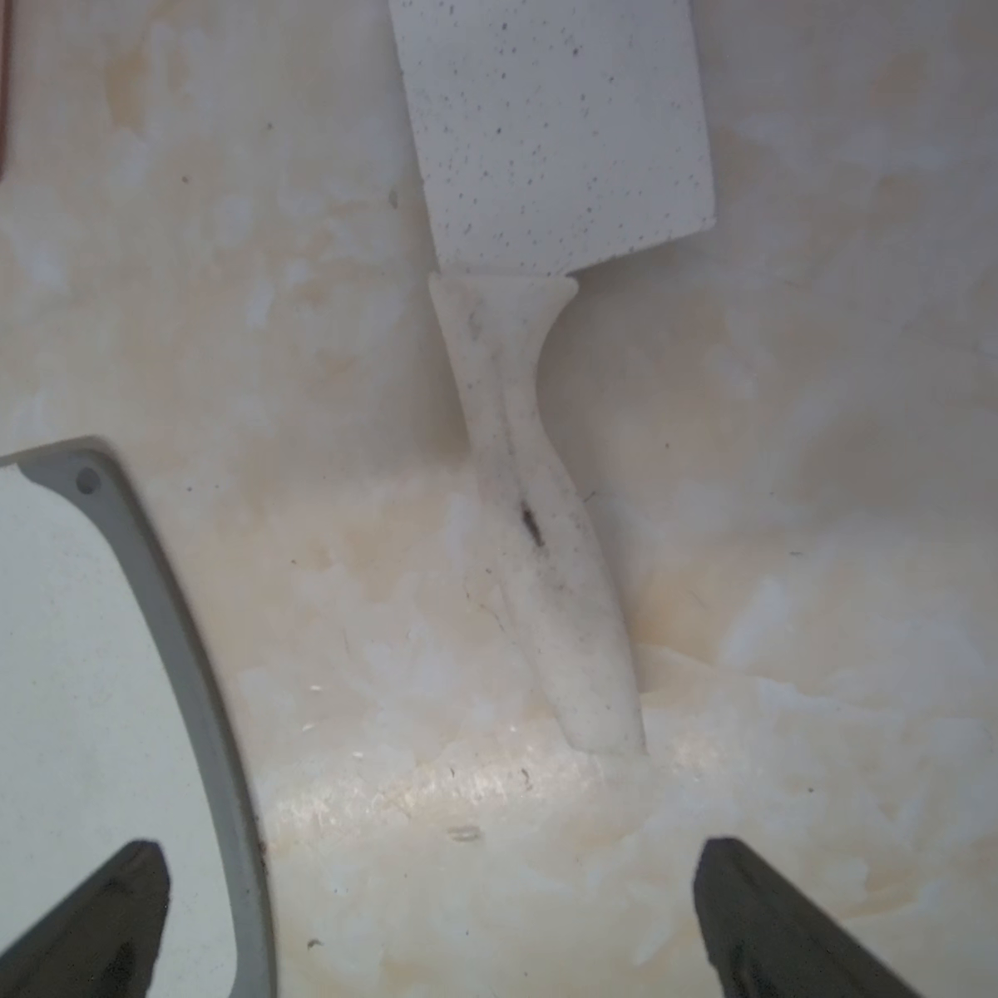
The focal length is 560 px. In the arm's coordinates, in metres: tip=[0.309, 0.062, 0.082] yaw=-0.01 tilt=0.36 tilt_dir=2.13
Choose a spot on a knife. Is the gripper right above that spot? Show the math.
Knife: pixel (496, 363)
Going straight down, the gripper lands at: (482, 666)
Gap right in the picture: about 0.003 m
Gap up in the picture: about 0.078 m
Picture right, in the arm's axes = (cos(yaw), sin(yaw)) = (cos(-0.01), sin(-0.01)) = (1.000, -0.010)
Picture up, in the arm's axes = (-sin(yaw), cos(yaw)) = (0.010, 1.000)
Move = gap right * picture right + gap up * picture up = 0.003 * (1.000, -0.010) + 0.078 * (0.010, 1.000) = (0.004, 0.078) m
Goal = tip + move = (0.309, 0.062) + (0.004, 0.078) = (0.313, 0.140) m
Length of the move = sqrt(0.004^2 + 0.078^2) = 0.078 m
Lined up (within 0.02 m)? 0.078 >= 0.02, so no
